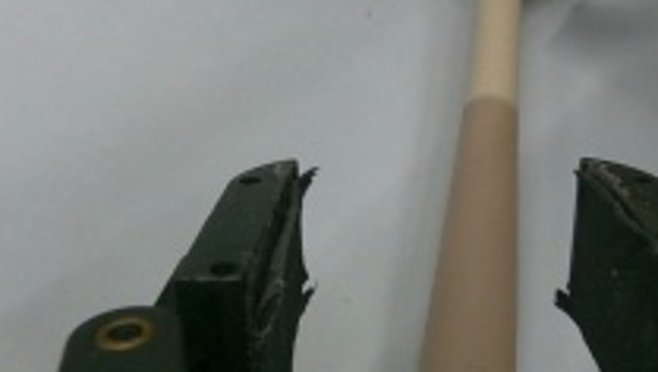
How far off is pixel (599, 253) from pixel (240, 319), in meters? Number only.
0.049

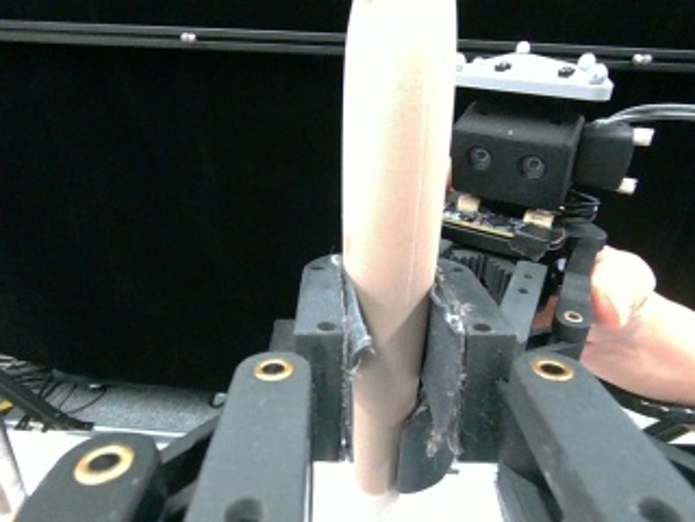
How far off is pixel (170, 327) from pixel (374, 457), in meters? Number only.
1.130

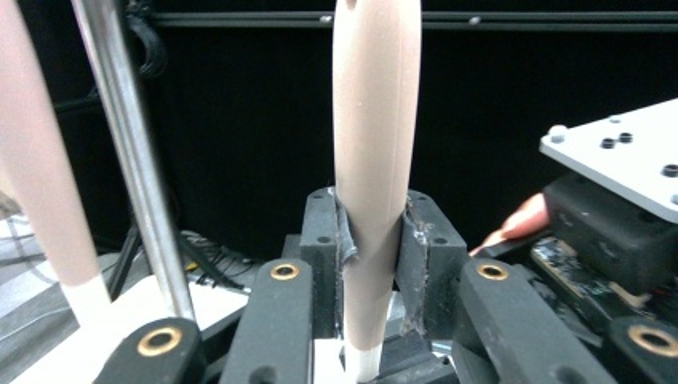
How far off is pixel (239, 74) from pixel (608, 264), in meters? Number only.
1.030

